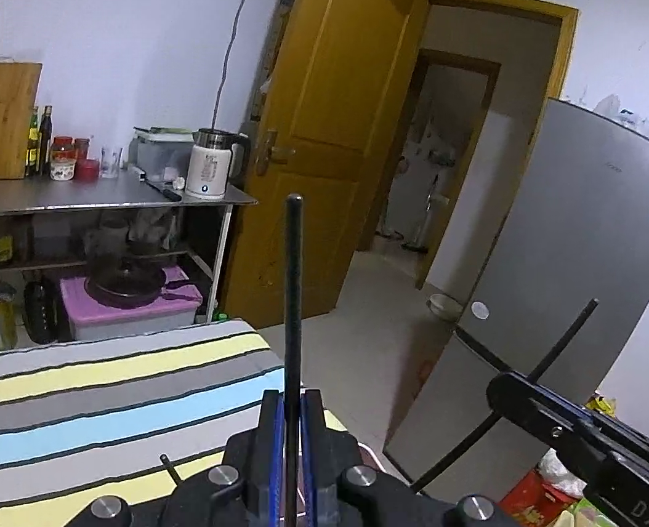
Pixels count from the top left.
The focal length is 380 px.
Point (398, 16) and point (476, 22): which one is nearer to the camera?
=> The nearer to the camera, of point (398, 16) and point (476, 22), is point (398, 16).
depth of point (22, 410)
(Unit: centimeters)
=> Along the camera's viewing axis, point (22, 410) is 34 cm out.
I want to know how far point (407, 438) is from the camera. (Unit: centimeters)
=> Looking through the camera, point (407, 438) is about 128 cm away.
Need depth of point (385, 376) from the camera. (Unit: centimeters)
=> The camera sees point (385, 376) at a depth of 187 cm.
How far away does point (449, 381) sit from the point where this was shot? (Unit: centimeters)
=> The z-distance from the camera to point (449, 381) is 116 cm.
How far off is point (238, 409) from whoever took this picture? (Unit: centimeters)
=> From where the picture was taken, point (238, 409) is about 49 cm away.
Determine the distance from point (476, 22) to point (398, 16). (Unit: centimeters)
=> The distance of point (476, 22) from point (398, 16) is about 155 cm.
